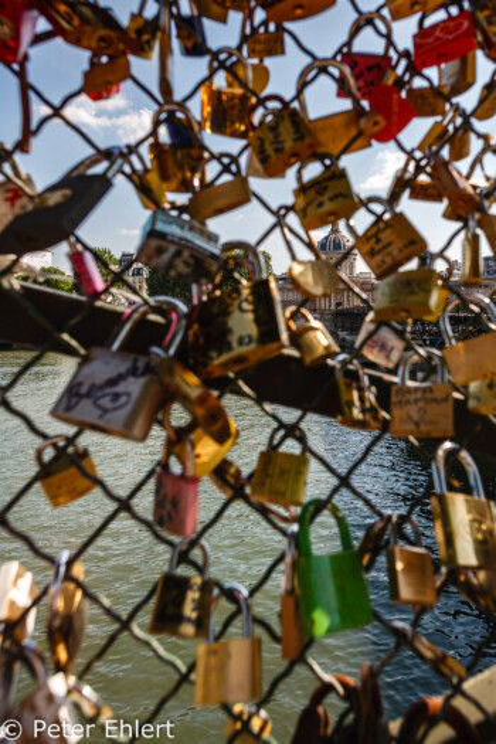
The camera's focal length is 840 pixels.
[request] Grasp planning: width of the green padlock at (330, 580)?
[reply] 1.4in
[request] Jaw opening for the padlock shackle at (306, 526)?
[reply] 1.1in
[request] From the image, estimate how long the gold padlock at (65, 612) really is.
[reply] 2.5in
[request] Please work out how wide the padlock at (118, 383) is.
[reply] 1.8in
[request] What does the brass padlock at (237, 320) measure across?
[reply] 2.0in
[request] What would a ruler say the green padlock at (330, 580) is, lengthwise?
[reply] 2.7in
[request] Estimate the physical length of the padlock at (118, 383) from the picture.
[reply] 2.9in
